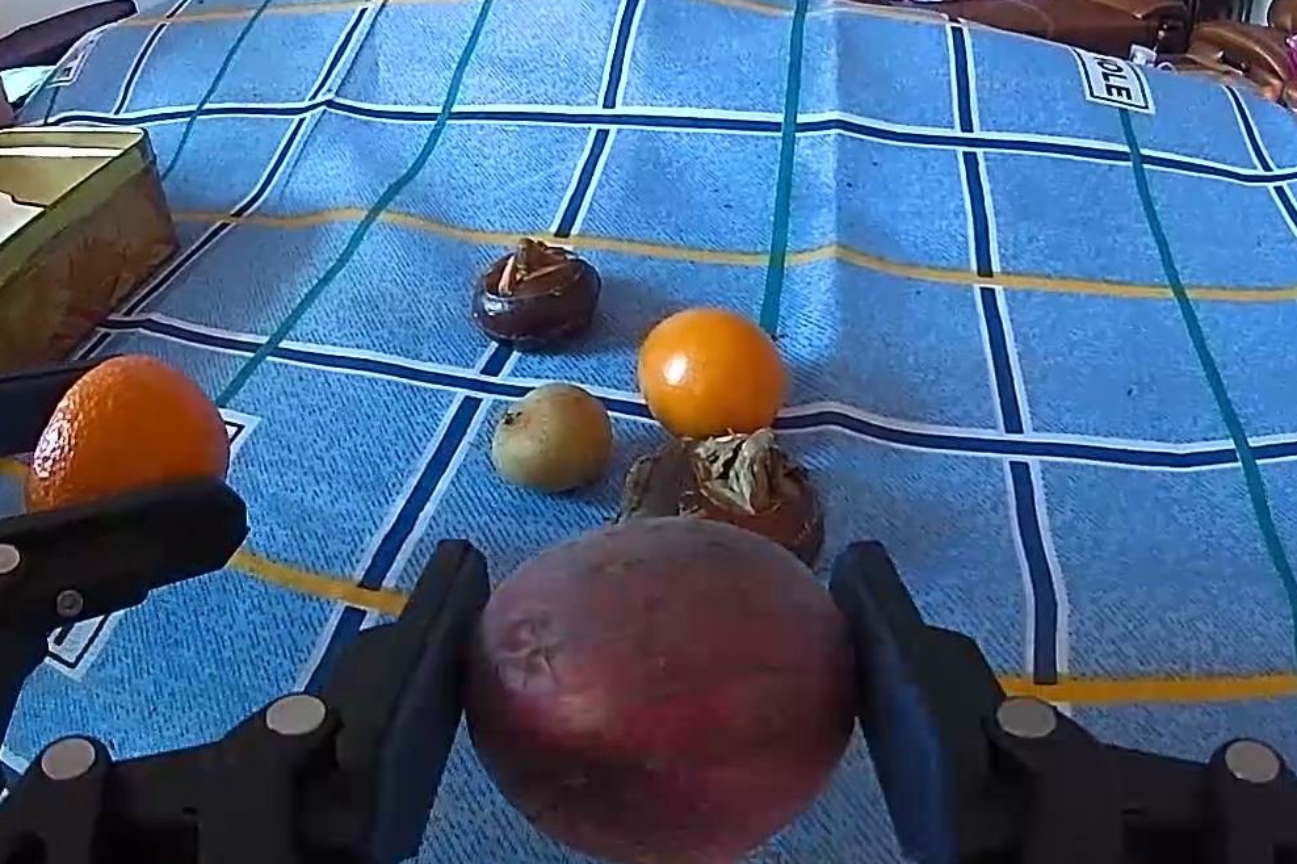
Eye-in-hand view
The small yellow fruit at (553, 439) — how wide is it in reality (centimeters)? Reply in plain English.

The physical width of the small yellow fruit at (553, 439) comes out to 2.9 cm.

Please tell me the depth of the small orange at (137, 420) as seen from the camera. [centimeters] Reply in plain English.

The small orange at (137, 420) has a depth from the camera of 12.3 cm.

